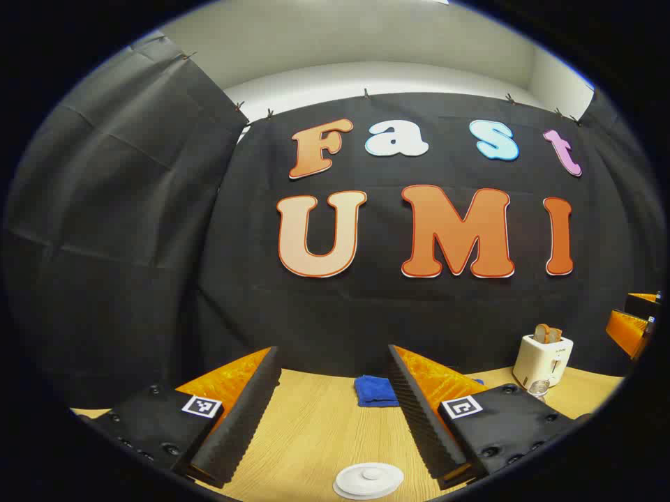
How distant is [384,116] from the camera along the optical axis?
80.7cm

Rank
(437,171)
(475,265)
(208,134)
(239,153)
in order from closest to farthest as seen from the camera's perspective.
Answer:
(475,265) < (437,171) < (208,134) < (239,153)

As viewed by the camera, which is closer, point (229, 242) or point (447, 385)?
point (447, 385)

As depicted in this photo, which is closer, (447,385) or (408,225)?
(447,385)

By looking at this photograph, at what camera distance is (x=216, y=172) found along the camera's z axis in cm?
85.5

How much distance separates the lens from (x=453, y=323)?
0.58m

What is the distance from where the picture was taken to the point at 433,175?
67.0 cm

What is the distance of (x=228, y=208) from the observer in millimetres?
845

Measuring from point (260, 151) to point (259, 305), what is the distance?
0.80 metres

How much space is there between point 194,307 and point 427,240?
2.930ft

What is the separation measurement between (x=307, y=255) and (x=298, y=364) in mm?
451

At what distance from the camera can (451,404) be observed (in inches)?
2.43

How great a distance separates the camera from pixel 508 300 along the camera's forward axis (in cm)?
52.2

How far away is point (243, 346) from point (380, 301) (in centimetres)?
56.3

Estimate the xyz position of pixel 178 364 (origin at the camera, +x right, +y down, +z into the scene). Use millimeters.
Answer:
(-567, 467, 557)

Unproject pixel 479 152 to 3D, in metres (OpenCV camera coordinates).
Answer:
(0.537, -0.419, 0.627)

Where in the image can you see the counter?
(311, 432)

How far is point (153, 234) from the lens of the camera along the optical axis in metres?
0.55
